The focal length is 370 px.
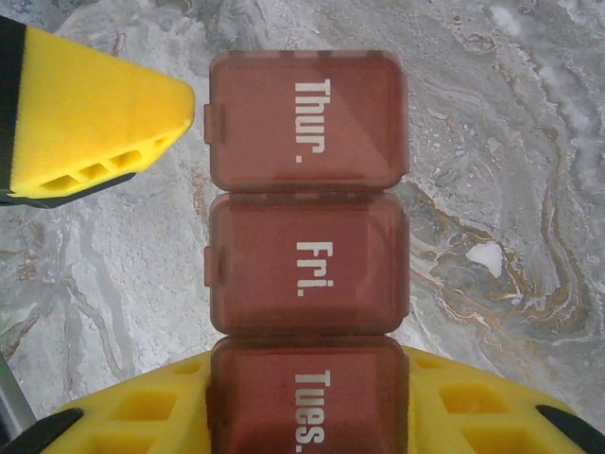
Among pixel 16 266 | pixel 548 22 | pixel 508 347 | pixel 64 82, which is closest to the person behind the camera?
pixel 64 82

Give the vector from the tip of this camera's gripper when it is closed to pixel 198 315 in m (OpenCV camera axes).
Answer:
(-0.076, 0.027, 0.169)

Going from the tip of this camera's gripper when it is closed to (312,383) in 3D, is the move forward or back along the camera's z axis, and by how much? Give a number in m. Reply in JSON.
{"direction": "back", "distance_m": 0.023}

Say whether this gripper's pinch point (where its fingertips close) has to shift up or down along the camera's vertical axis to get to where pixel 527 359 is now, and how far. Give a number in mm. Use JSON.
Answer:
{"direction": "down", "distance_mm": 36}

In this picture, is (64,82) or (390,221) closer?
(390,221)

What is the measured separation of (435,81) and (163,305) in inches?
10.23

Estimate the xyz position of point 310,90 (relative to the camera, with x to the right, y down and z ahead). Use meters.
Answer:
(0.001, -0.027, 0.072)

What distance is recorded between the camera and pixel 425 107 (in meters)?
0.264

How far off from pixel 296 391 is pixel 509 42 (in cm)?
29.2

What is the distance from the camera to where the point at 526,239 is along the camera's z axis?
217mm

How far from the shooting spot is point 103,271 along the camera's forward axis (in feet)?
0.985

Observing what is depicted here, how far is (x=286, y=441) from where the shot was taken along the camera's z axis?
7.0 cm

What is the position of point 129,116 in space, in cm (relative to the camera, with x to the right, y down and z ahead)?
(-5.7, -3.6, 12.0)

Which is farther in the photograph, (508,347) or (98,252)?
(98,252)

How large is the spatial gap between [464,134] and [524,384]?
0.513 feet

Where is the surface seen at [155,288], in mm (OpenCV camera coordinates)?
(-113, 46, 280)

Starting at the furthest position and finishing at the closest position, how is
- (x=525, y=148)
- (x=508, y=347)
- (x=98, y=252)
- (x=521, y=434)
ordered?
1. (x=98, y=252)
2. (x=525, y=148)
3. (x=508, y=347)
4. (x=521, y=434)

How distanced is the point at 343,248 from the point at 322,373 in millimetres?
24

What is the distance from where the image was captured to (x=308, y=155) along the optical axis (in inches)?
2.84

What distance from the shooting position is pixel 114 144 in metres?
0.118

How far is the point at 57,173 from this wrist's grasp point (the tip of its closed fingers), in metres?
0.097

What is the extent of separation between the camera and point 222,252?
72 millimetres

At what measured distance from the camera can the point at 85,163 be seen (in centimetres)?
11.7

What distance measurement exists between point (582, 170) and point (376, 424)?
0.226m

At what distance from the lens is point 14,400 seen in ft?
0.933

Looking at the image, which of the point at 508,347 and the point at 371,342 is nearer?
the point at 371,342

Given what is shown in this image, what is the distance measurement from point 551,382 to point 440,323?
0.198 feet
